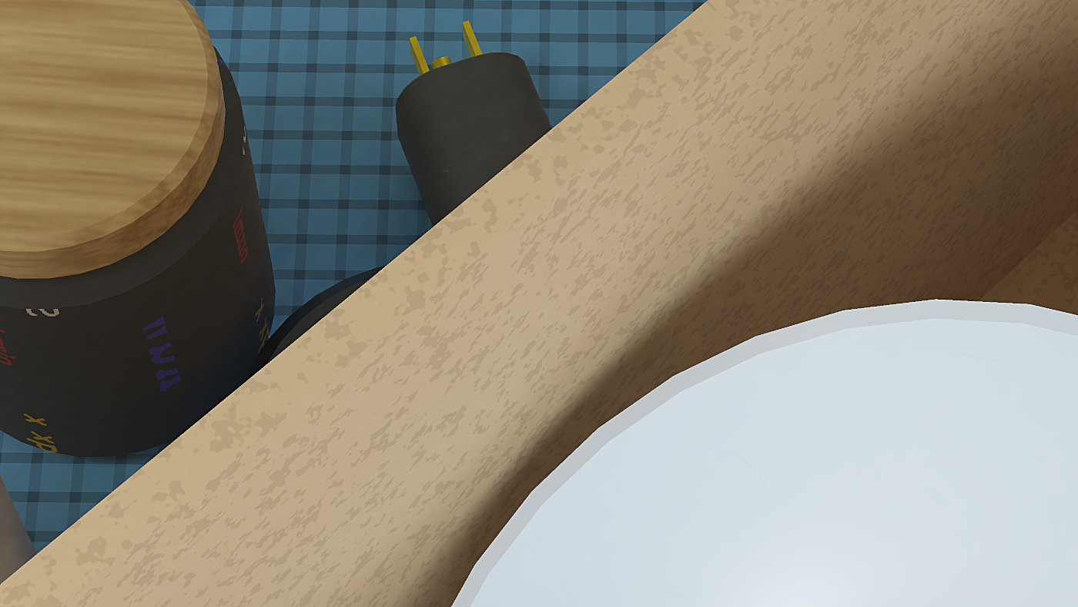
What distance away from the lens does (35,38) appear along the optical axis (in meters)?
0.501

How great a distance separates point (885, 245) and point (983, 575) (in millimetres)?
98

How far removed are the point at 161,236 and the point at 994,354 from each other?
0.603 ft

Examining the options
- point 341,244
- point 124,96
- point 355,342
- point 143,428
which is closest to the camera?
point 355,342

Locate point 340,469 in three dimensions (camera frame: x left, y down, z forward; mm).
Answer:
(28, 23, 359)

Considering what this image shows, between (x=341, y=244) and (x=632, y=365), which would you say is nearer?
(x=632, y=365)

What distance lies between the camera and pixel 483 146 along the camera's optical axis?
56.3 centimetres

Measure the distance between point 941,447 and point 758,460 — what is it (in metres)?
0.029

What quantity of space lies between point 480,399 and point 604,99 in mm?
54

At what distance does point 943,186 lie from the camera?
49.2cm

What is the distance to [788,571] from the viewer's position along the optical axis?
41.6 cm

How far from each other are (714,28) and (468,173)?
20.7cm

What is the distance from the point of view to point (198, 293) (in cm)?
51.9

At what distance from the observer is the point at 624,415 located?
0.398m

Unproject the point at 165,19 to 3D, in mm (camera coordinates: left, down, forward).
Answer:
(73, -55, 504)

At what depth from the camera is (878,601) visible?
0.415m

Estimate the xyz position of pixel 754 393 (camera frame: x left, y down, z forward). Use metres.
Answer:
(-0.033, 0.014, 0.398)

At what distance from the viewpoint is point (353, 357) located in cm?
33.5

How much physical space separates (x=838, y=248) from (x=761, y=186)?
0.202 feet

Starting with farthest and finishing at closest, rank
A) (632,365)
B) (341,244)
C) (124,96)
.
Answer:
(341,244) → (124,96) → (632,365)

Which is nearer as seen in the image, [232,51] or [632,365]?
[632,365]

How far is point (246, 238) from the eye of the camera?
531 mm

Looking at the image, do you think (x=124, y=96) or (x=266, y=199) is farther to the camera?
(x=266, y=199)
